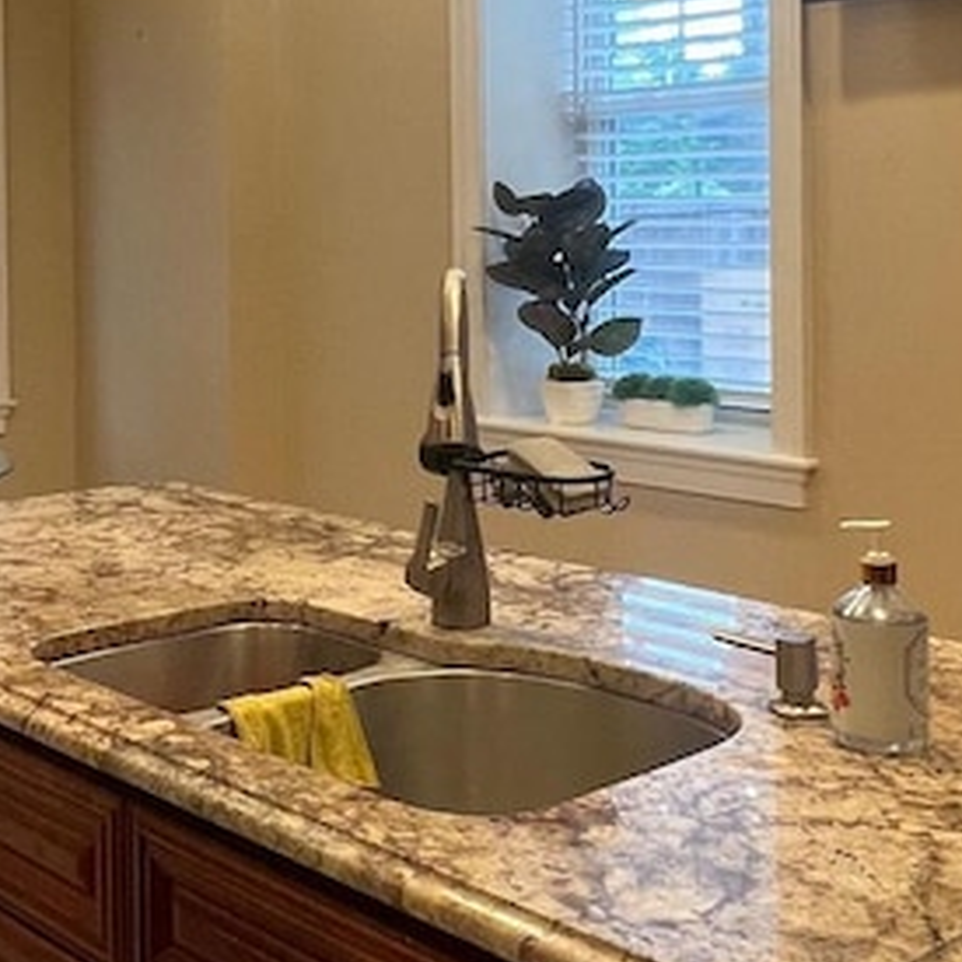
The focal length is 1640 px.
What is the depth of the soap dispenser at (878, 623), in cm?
146.3
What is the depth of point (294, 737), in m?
1.75
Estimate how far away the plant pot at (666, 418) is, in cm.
383.8
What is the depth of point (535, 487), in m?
1.76
